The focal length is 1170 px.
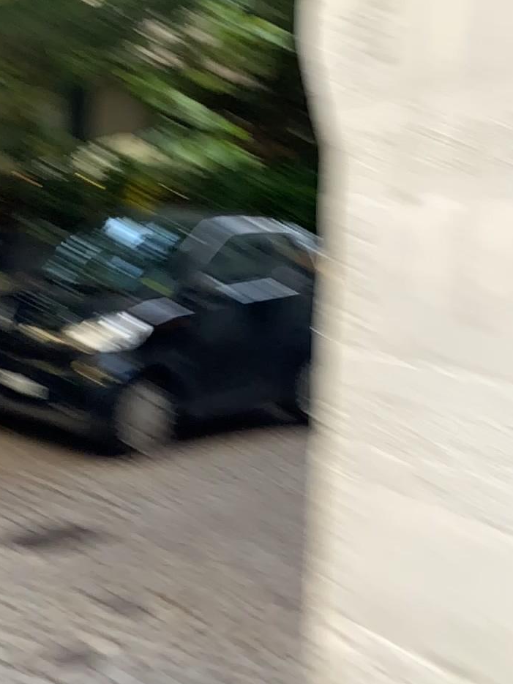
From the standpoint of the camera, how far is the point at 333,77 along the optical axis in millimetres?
2706

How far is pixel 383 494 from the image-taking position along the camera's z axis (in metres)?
2.64

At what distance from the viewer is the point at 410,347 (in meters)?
2.55

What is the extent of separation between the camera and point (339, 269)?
272 centimetres

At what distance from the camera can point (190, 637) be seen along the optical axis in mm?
4152

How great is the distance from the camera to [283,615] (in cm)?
446

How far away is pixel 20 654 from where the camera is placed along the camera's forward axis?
3.91 meters

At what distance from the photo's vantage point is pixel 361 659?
2737 mm

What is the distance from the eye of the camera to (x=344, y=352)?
8.91ft
